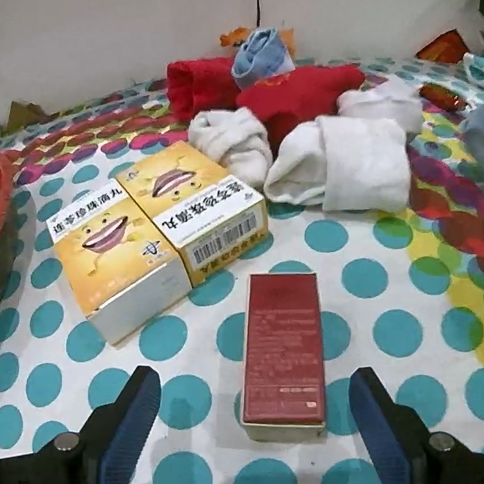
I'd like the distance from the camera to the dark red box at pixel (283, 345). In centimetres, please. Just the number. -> 12
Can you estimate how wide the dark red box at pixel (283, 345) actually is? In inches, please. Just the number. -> 1
